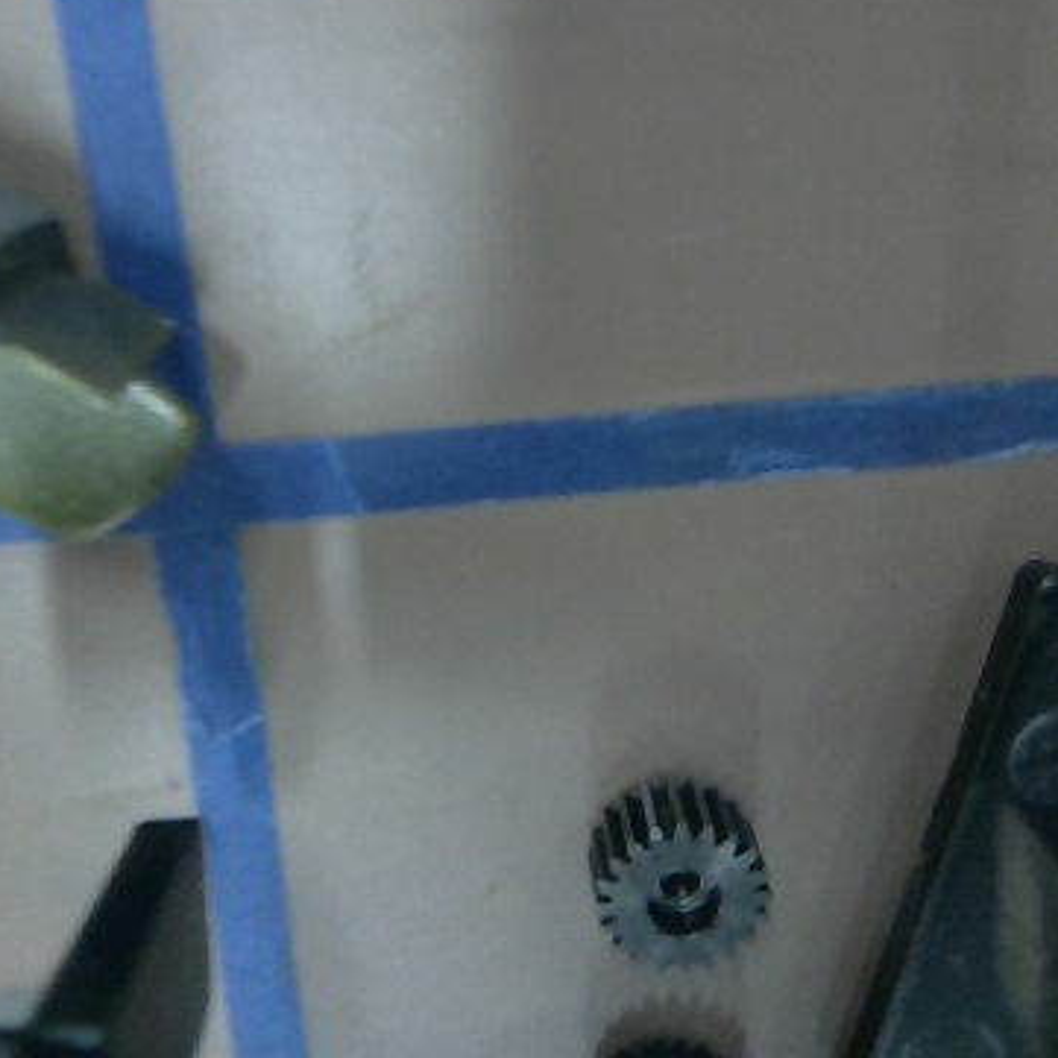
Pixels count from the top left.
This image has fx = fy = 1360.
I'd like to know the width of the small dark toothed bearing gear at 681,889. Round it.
2 centimetres
